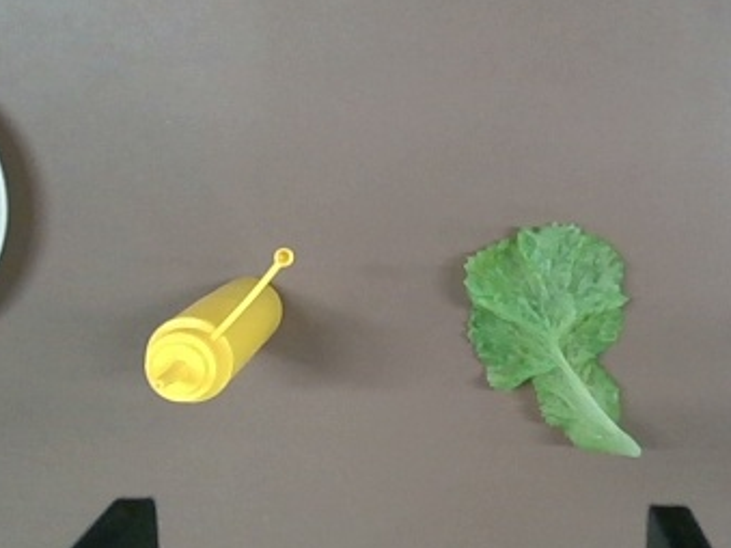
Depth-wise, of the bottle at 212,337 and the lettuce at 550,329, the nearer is the bottle.
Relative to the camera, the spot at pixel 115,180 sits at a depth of 59.9 cm.
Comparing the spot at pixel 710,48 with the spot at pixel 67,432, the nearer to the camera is the spot at pixel 710,48.
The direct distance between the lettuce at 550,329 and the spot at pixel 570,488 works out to 13.0 cm.
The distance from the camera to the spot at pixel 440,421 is 60.7 cm.
